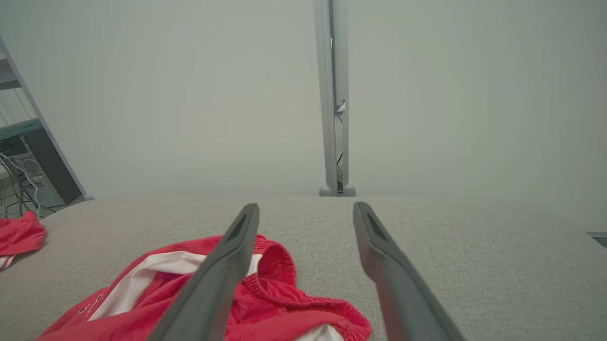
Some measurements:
### Kindly provide the distance between the surface at (466, 108) and the surface at (429, 57). Answer in cm.
16.3 cm

### Estimate the camera's range to the surface at (429, 57). Answer in cm.
55.3 cm

### distance from camera to the surface at (153, 200)? Answer in cm.
52.9 cm

